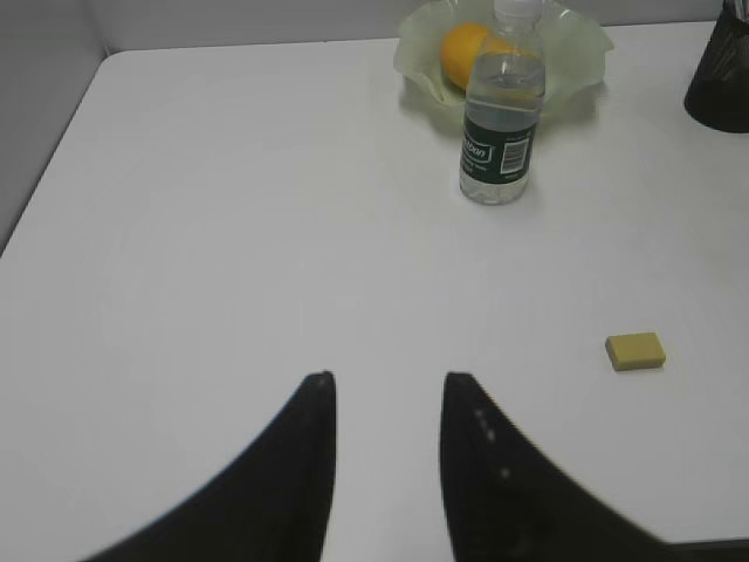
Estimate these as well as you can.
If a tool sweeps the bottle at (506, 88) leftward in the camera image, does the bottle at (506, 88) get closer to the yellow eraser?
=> no
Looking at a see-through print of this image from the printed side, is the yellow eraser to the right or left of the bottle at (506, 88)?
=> right
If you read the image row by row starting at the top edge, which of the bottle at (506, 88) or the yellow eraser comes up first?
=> the bottle
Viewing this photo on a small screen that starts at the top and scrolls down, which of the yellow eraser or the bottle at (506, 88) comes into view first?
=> the bottle
